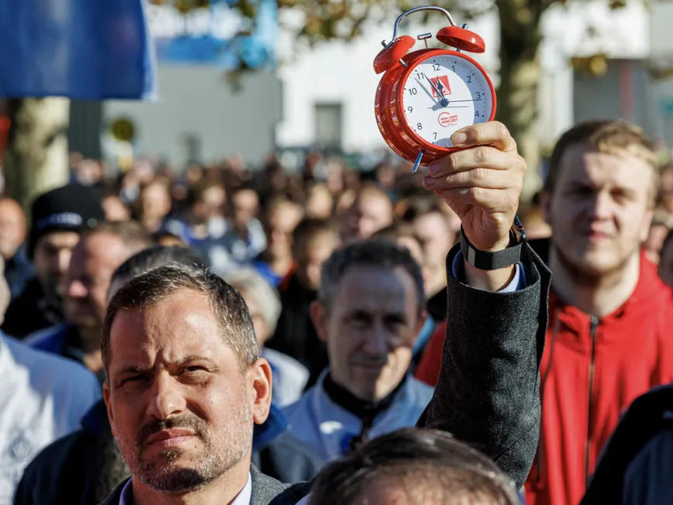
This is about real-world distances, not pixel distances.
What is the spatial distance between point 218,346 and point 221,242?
9.16 metres

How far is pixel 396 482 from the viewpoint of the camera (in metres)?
1.76

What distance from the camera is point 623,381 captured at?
12.6 feet

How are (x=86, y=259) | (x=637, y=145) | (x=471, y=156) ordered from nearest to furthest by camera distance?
(x=471, y=156) < (x=637, y=145) < (x=86, y=259)

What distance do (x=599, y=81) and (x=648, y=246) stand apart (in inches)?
1466

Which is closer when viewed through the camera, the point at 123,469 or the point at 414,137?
the point at 414,137

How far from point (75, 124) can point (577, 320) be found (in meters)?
23.1

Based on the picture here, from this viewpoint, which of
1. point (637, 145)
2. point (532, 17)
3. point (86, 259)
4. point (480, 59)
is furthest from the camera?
point (480, 59)

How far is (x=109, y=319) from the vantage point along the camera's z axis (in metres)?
2.54

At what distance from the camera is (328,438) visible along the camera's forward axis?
14.1 feet

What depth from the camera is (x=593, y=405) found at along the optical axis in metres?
3.82

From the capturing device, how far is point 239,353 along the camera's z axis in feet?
8.20

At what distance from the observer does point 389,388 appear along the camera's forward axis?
14.2 ft

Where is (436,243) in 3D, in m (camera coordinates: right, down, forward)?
(0.59, -0.05, 7.15)

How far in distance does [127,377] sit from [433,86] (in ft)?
2.76

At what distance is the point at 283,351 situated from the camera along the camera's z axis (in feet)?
24.3

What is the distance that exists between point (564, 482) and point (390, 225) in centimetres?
296

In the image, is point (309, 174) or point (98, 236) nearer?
point (98, 236)

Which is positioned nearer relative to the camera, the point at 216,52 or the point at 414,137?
the point at 414,137

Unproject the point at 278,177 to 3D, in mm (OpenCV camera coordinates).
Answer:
(-982, -1255, 20229)

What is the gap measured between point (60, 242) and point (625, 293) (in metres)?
3.66

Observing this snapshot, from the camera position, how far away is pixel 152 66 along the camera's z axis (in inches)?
203

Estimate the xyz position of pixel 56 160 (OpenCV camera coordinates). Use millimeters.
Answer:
(-2883, -942, 12359)
